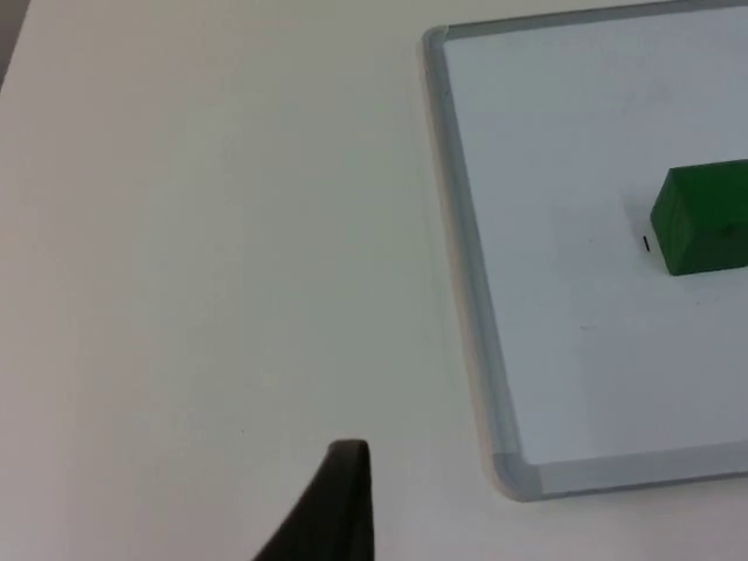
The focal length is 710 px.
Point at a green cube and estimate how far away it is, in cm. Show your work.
Position in the image: (704, 217)
Edge pixels: (696, 165), (708, 271)
Size in pixels = sqrt((708 - 696)^2 + (271 - 165)^2) = 107 px
True size ≈ 6.7 cm
Depth = focal length * true size / size in pixels = 710 * 6.7 / 107 = 44.5 cm
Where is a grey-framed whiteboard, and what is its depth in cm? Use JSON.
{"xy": [468, 292], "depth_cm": 45.9}
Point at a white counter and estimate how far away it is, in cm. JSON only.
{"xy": [210, 235], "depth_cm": 49.5}
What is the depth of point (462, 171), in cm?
51.2
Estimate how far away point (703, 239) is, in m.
0.42
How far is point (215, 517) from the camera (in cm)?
39.0
